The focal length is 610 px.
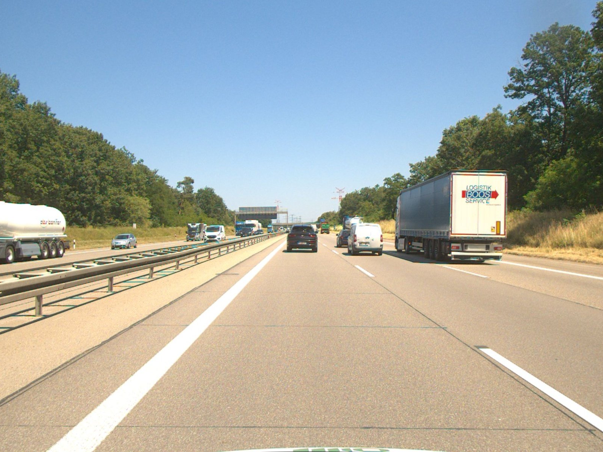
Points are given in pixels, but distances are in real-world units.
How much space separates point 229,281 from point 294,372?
1136 centimetres

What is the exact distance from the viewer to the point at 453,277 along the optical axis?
64.4 ft

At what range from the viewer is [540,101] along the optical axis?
64.4 meters

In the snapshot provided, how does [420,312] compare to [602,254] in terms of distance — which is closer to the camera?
[420,312]

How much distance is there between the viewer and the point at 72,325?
9.70 m

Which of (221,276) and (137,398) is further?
(221,276)

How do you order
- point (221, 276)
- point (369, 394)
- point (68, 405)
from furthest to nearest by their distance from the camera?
1. point (221, 276)
2. point (369, 394)
3. point (68, 405)

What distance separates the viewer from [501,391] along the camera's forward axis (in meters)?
5.76

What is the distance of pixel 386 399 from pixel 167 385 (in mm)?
2187

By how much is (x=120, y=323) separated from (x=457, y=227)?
21517 millimetres

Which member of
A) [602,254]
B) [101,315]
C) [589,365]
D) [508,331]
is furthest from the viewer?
[602,254]

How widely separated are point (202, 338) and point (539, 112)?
63558 mm

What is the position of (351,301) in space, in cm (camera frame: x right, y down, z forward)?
(107, 154, 1308)

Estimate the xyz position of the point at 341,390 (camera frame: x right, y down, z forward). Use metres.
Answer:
(0.39, 1.51, 5.90)

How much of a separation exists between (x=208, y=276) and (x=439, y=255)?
1441 centimetres

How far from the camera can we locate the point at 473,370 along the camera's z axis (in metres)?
6.71

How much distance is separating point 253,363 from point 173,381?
43.6 inches

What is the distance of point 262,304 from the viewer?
1229 cm

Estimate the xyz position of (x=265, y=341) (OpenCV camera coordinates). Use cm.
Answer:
(-48, 150, 833)

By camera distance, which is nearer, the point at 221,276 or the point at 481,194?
the point at 221,276

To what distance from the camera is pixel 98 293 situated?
14.4 metres

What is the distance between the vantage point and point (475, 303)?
12822 mm

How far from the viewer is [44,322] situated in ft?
32.9
